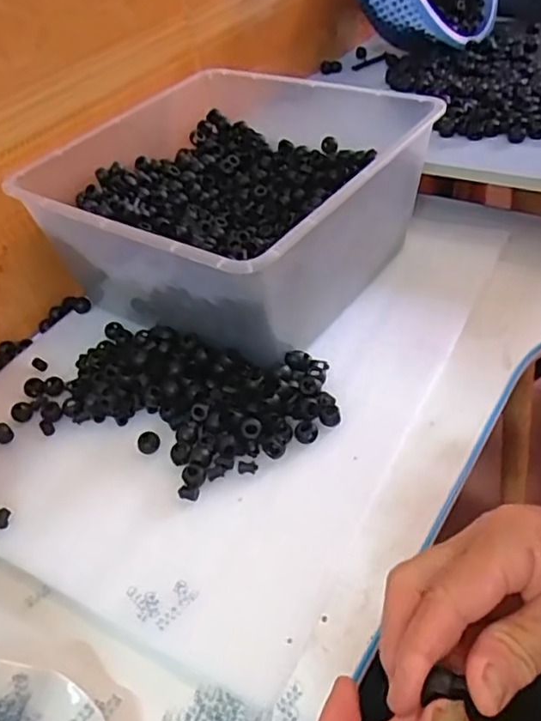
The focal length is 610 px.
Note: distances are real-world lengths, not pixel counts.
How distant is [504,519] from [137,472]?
0.976ft

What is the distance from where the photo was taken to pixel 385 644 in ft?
0.869

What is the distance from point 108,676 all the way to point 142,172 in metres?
0.479

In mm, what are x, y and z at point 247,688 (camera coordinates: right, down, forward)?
(-13, 192, 352)

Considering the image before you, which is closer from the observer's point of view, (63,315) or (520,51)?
(63,315)

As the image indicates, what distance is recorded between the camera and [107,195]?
1.977ft

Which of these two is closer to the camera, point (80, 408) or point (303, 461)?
point (303, 461)

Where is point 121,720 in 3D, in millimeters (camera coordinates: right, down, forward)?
(-87, 210, 351)

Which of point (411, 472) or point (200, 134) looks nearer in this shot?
point (411, 472)

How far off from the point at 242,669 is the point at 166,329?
29.9 cm

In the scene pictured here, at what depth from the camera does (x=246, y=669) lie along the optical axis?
0.359 metres

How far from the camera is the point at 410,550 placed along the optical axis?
15.65 inches

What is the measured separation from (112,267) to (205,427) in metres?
0.168

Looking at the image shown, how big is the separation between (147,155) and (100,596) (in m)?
0.461

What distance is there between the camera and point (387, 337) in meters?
0.548

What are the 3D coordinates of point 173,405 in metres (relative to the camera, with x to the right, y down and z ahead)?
(-0.080, 0.037, 0.499)

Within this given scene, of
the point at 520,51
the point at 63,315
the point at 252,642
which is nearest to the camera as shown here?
the point at 252,642

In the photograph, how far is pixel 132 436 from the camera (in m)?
0.497

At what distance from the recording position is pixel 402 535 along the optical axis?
0.404 metres

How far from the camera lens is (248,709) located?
1.131 ft

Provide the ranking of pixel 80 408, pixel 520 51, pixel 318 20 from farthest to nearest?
1. pixel 318 20
2. pixel 520 51
3. pixel 80 408

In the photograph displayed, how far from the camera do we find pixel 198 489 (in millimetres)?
449

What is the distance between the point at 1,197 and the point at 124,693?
43.1 centimetres
